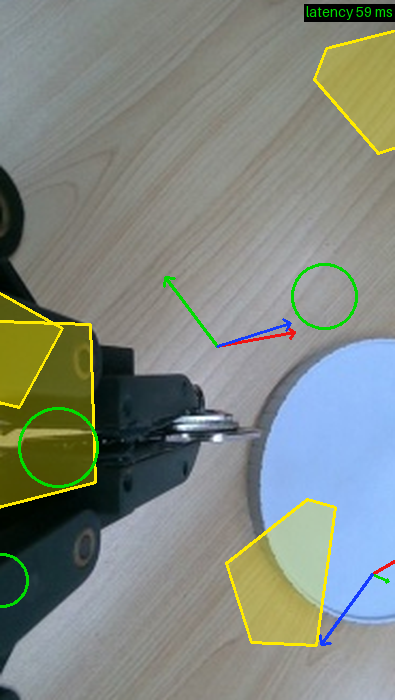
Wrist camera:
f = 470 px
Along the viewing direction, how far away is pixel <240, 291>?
27.1 centimeters.
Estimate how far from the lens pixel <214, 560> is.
25.1 centimeters.
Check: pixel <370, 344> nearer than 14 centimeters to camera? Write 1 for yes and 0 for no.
0
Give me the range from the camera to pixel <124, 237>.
25.4 centimeters.
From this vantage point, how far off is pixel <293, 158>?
29.0 centimeters.
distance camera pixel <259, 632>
25.5 centimeters.
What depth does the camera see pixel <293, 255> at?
28.4 centimeters.
